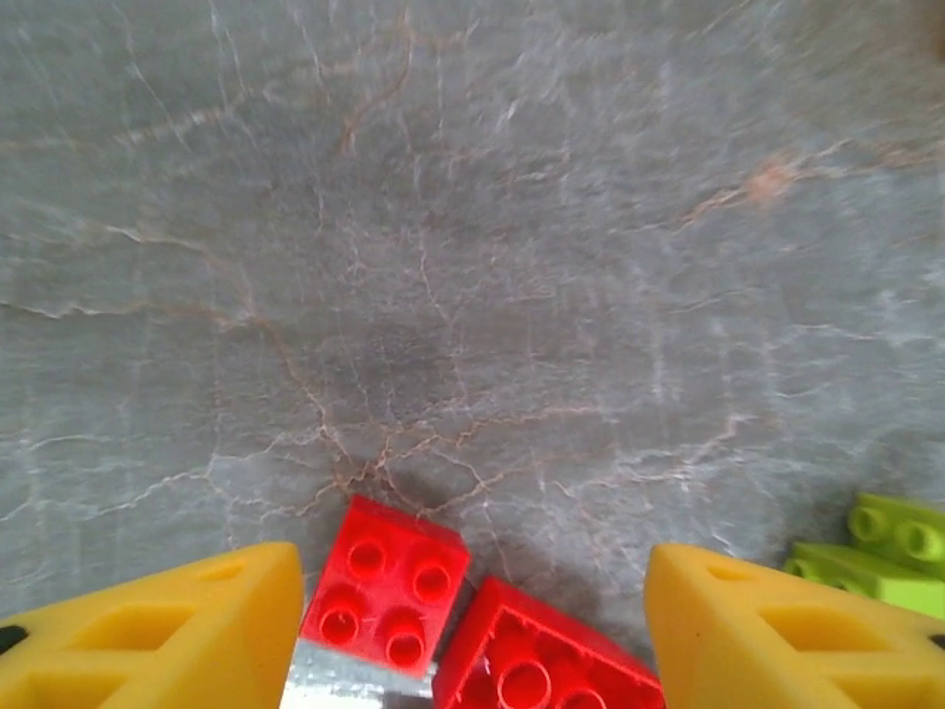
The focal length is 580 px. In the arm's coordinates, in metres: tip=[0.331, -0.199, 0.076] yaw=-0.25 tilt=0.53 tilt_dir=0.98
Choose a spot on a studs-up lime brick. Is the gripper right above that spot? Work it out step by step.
Studs-up lime brick: at (897, 531)
Where the gripper would land: (429, 496)
Error right in the picture ≈ 0.125 m
Error up in the picture ≈ -0.012 m
Picture right, in the arm's axes = (cos(yaw), sin(yaw)) = (cos(-0.25), sin(-0.25)) = (0.969, -0.247)
Picture up, in the arm's axes = (-sin(yaw), cos(yaw)) = (0.247, 0.969)
Move = error right × picture right + error up × picture up = 0.125 × (0.969, -0.247) + (-0.012) × (0.247, 0.969) = (0.118, -0.043) m
Goal = tip + move = (0.331, -0.199) + (0.118, -0.043) = (0.449, -0.242) m
Length of the move = √(0.118² + (-0.043)²) = 0.126 m
Lined up (within 0.02 m)? 0.126 ≥ 0.02, so no
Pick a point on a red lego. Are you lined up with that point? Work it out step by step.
Red lego: at (392, 575)
Where the gripper would land: (429, 496)
Error right in the picture ≈ -0.011 m
Error up in the picture ≈ -0.014 m
Picture right, in the arm's axes = (cos(yaw), sin(yaw)) = (cos(-0.25), sin(-0.25)) = (0.969, -0.247)
Picture up, in the arm's axes = (-sin(yaw), cos(yaw)) = (0.247, 0.969)
Move = error right × picture right + error up × picture up = -0.011 × (0.969, -0.247) + (-0.014) × (0.247, 0.969) = (-0.014, -0.011) m
Goal = tip + move = (0.331, -0.199) + (-0.014, -0.011) = (0.317, -0.210) m
Length of the move = √((-0.014)² + (-0.011)²) = 0.018 m
Lined up (within 0.02 m)? 0.018 < 0.02, so yes
